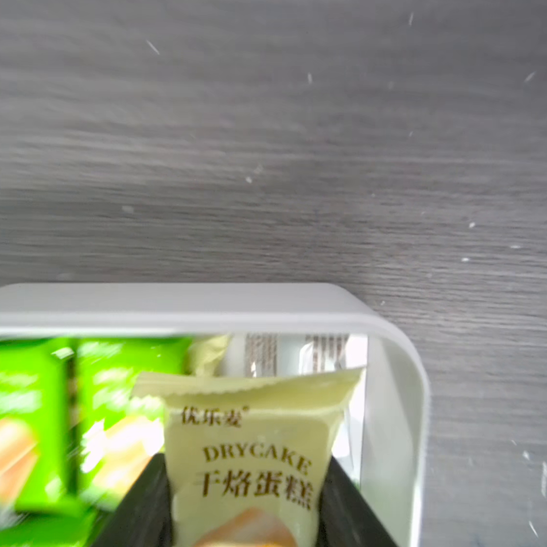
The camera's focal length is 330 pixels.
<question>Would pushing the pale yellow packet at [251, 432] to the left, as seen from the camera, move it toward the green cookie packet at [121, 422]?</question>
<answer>yes</answer>
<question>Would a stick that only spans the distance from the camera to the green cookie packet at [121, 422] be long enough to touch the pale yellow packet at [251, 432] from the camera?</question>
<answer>yes</answer>
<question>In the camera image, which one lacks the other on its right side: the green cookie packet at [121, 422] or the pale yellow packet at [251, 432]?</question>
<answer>the pale yellow packet</answer>
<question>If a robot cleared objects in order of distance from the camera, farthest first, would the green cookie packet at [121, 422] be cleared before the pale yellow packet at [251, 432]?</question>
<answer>yes</answer>
